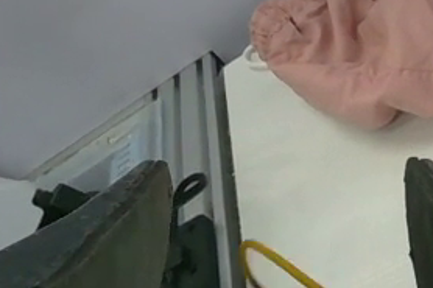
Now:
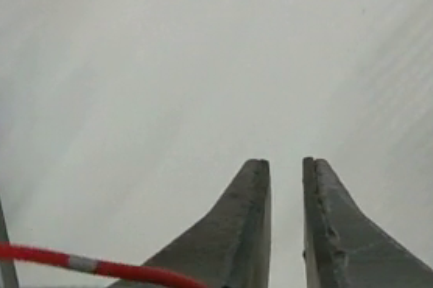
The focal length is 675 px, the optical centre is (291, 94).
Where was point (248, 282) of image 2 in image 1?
on the gripper
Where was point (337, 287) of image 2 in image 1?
on the gripper
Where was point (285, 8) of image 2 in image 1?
out of view
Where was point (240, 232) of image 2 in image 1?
on the gripper
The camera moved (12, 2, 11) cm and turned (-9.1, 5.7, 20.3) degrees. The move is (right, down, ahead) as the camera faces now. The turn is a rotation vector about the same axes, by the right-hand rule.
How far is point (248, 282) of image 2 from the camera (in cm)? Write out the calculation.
In image 1: it moves with the camera, so can't triangulate
Estimated depth: about 8.3 cm
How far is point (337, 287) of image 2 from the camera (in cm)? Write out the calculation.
In image 1: it moves with the camera, so can't triangulate
Estimated depth: about 7.7 cm
